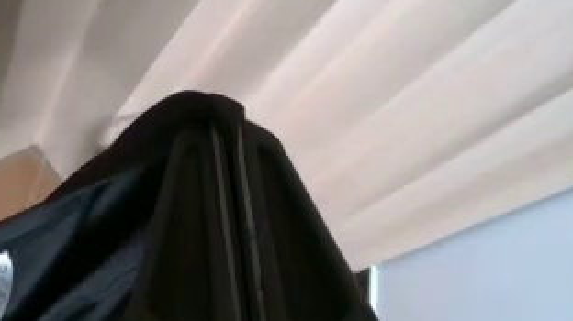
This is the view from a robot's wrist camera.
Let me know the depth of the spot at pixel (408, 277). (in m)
about 1.433 m
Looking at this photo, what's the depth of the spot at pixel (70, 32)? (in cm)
about 91.6 cm
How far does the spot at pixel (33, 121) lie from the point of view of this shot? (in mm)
about 1133 mm
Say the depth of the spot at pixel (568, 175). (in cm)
about 112.6 cm
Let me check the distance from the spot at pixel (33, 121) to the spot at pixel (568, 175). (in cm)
about 98.6 cm
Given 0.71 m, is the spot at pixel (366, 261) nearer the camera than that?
no
